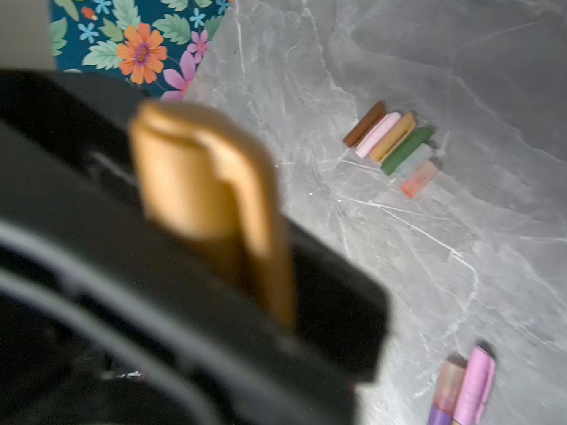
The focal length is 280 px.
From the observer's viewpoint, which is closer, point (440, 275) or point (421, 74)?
point (440, 275)

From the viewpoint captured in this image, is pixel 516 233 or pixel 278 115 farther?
pixel 278 115

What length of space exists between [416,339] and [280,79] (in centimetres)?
36.8

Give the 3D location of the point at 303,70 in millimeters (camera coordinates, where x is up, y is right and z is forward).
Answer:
(195, 28, 418)

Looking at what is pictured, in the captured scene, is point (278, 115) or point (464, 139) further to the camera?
point (278, 115)

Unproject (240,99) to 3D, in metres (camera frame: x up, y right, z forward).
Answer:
(0.179, -0.072, 0.475)

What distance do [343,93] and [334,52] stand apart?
0.221 ft

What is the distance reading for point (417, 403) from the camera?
264 millimetres

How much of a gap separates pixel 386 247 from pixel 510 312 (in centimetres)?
10.8

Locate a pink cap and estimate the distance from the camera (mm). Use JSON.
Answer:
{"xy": [472, 392], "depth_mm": 237}

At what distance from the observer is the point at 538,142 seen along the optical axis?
261mm

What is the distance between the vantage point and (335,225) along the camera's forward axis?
340 millimetres

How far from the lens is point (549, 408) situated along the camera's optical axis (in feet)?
0.730

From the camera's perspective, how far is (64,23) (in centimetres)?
45.8

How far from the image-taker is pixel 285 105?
0.421m

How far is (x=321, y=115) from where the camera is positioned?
15.13 inches

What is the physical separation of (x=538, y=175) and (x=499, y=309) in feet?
0.372

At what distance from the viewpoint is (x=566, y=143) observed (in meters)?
0.251
